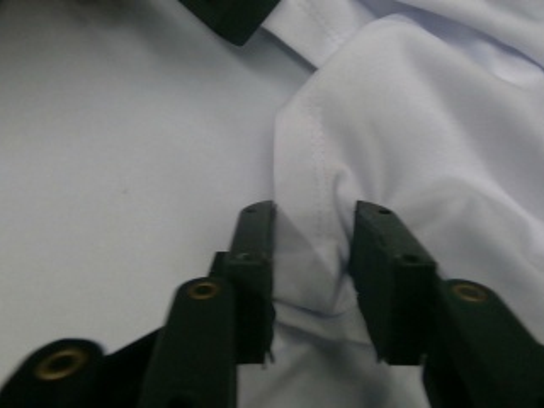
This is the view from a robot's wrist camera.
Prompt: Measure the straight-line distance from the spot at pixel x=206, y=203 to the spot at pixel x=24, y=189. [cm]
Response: 6.2 centimeters

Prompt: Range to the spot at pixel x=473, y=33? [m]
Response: 0.122 meters

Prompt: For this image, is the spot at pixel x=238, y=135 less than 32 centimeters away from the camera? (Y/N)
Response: Y

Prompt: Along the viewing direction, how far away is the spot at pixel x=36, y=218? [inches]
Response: 4.8 inches

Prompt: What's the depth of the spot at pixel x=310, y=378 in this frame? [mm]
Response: 91 millimeters

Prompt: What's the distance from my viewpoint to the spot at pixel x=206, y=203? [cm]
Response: 12.1 centimeters

